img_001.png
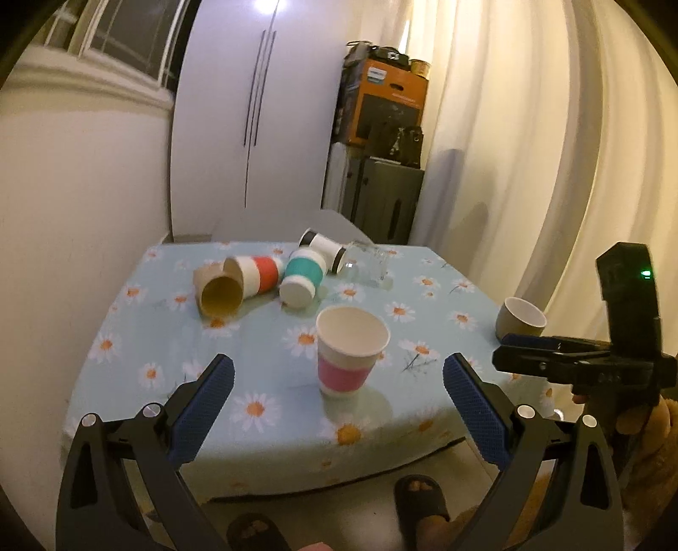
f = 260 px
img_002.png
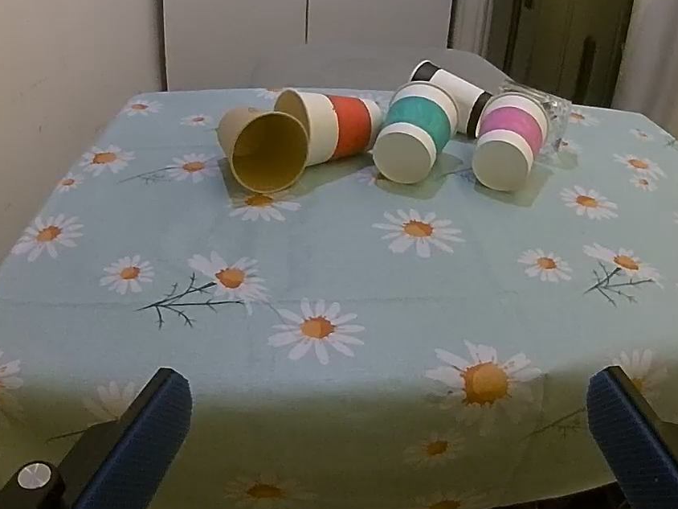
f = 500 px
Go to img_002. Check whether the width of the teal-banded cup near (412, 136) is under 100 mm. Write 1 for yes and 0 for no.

1

